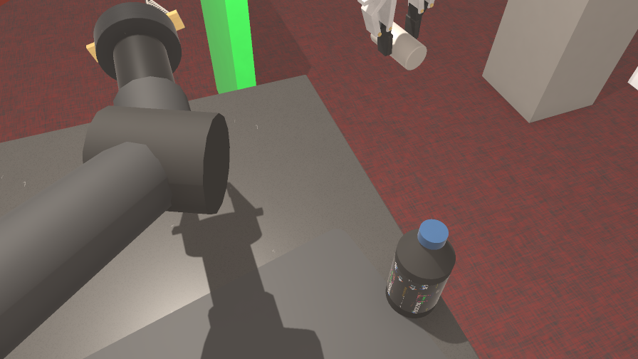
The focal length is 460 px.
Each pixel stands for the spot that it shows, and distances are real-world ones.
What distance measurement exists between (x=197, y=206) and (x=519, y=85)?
2.058 metres

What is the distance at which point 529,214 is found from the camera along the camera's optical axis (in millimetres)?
1775

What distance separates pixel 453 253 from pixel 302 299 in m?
0.197

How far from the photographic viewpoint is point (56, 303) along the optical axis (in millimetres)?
275

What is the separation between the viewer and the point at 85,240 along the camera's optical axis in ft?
0.939

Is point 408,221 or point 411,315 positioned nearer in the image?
point 411,315

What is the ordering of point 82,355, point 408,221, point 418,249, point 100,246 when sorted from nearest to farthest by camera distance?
1. point 100,246
2. point 418,249
3. point 82,355
4. point 408,221

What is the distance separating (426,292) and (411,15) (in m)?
0.321

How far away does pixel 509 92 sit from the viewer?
2.177m

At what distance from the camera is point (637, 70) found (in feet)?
7.409

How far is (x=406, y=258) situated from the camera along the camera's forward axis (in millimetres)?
504

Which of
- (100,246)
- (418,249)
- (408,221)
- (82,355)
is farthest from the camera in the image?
(408,221)

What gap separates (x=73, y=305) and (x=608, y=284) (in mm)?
1654

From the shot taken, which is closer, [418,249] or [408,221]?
[418,249]

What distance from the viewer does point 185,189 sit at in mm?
351

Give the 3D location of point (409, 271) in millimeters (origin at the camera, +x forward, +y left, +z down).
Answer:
(502, -97, 100)

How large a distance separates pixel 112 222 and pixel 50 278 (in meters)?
0.051

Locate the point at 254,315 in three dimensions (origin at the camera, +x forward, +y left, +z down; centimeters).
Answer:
(57.0, 7.9, 16.7)

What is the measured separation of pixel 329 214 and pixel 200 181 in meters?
0.345

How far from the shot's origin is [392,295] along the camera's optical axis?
562 mm

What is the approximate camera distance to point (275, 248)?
24.94 inches

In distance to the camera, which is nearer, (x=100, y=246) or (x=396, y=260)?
(x=100, y=246)

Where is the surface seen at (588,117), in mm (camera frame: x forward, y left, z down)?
(2147, -1247, -285)
